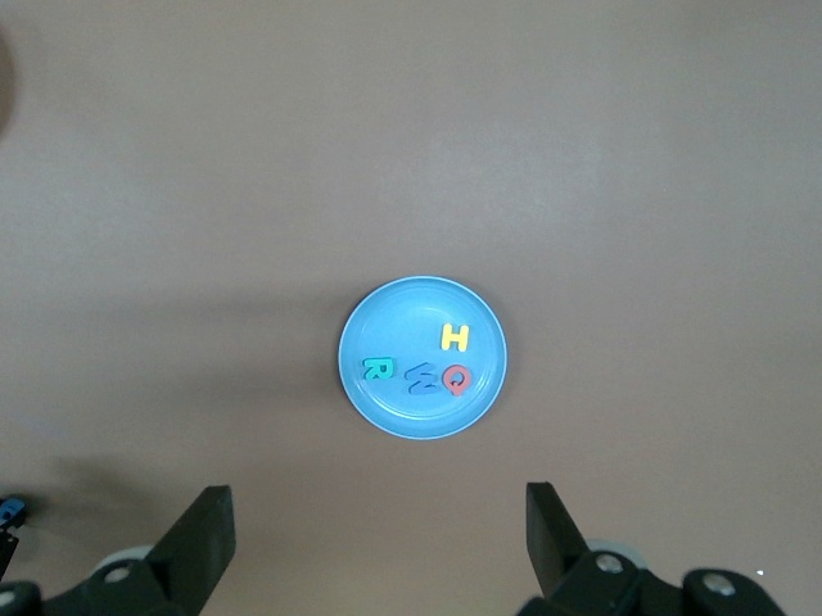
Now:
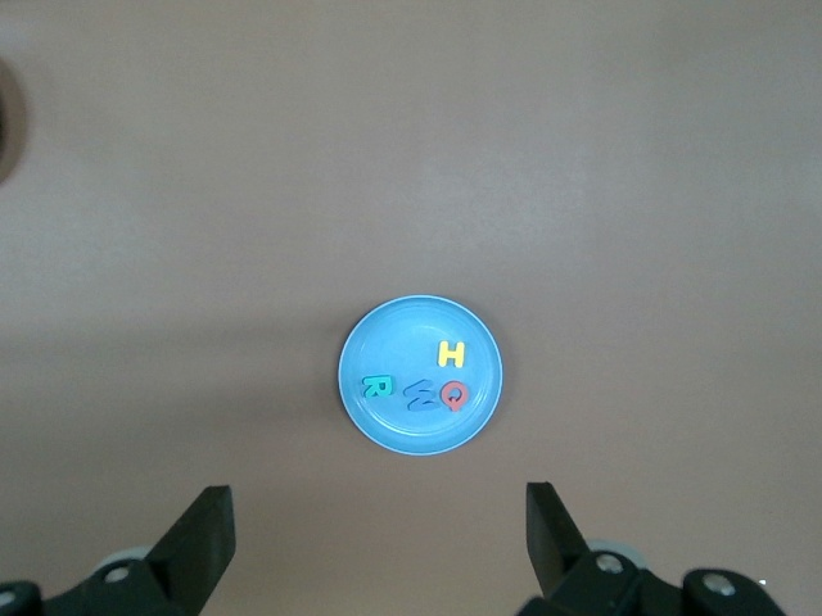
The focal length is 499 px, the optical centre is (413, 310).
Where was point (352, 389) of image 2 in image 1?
[352, 371]
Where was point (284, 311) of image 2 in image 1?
[283, 289]
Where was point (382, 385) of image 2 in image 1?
[382, 367]
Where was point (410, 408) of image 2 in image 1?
[411, 392]
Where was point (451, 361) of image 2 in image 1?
[454, 344]
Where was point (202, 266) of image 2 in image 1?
[199, 240]
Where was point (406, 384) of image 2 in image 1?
[407, 367]
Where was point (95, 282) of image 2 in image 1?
[89, 255]
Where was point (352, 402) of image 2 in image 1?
[352, 384]
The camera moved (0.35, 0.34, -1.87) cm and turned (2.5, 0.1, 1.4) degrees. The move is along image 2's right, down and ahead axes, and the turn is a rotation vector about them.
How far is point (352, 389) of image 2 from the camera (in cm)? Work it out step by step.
Same point in image 1: (352, 371)
Lens distortion: small
With the camera's turn undone = (352, 371) rotated by (-2.5, -0.1, -1.4) degrees = (353, 395)
Shift in y = 395 - 389 = 6 px, too small to triangulate
Depth ≈ 60.9 cm
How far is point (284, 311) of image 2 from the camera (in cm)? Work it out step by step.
Same point in image 1: (283, 289)
Lens distortion: small
With the camera's turn undone = (283, 289) rotated by (-2.5, -0.1, -1.4) degrees = (282, 314)
Shift in y = 314 - 311 = 3 px, too small to triangulate
Depth ≈ 61.4 cm
